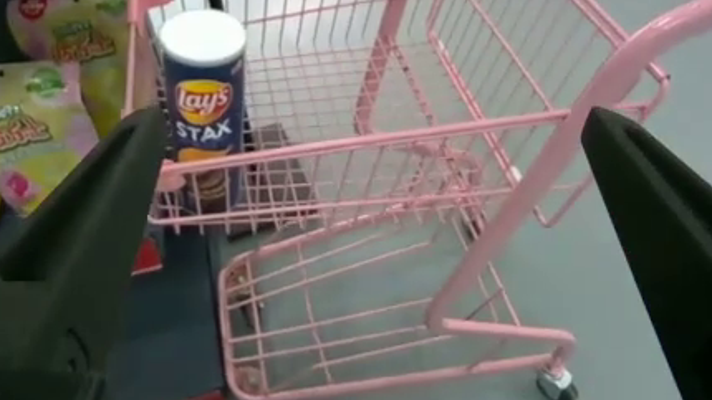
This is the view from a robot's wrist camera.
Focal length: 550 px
the white lid located at (x=202, y=35) how wide
In centimetres, please. Reply in plain English. -> Roughly 6.7 cm.
